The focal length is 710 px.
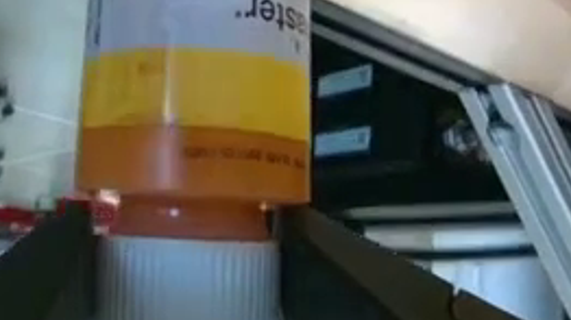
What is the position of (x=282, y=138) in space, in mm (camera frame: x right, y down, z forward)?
(-1, -3, 102)

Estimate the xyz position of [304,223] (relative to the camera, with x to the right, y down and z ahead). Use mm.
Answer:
(2, 9, 102)

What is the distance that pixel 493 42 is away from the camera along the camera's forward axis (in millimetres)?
233

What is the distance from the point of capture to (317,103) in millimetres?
475

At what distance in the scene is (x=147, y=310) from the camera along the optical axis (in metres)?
0.095

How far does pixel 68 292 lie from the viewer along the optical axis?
7.6 cm

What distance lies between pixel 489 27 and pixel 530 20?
11mm

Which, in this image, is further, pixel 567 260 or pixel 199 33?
pixel 567 260

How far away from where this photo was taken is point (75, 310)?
80 millimetres

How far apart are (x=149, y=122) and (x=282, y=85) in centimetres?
2.0

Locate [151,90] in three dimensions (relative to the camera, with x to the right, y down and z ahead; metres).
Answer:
(-0.018, -0.010, 0.096)

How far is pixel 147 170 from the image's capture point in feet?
0.312

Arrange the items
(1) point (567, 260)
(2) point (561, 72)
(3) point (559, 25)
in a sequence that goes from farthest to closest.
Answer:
(1) point (567, 260)
(2) point (561, 72)
(3) point (559, 25)

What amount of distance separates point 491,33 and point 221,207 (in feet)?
0.504

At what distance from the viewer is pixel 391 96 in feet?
1.421

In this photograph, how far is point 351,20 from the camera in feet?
0.737

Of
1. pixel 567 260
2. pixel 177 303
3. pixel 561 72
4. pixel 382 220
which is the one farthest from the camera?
pixel 382 220

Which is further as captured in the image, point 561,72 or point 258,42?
point 561,72

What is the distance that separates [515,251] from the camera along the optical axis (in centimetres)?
43.7

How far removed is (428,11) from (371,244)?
13.3cm

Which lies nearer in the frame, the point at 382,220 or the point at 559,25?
the point at 559,25

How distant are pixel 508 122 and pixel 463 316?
21.6 cm

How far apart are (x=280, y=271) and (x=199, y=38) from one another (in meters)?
0.035
